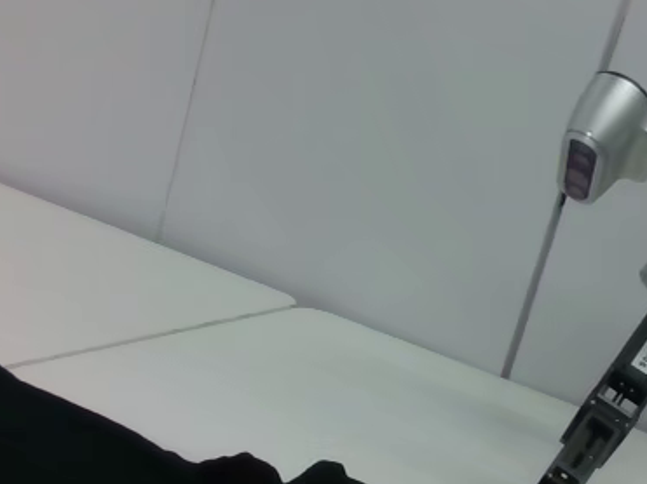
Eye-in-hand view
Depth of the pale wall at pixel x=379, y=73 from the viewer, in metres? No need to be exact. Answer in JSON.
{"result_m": 0.90}
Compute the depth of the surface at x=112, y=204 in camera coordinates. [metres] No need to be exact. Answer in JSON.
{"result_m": 1.03}
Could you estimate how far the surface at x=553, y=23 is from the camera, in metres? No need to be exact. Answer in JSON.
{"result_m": 0.84}
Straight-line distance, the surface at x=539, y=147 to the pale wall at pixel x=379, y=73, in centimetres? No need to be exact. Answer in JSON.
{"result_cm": 15}
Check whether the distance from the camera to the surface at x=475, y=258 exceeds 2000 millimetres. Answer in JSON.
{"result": false}
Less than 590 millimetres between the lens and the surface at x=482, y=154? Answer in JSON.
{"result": false}
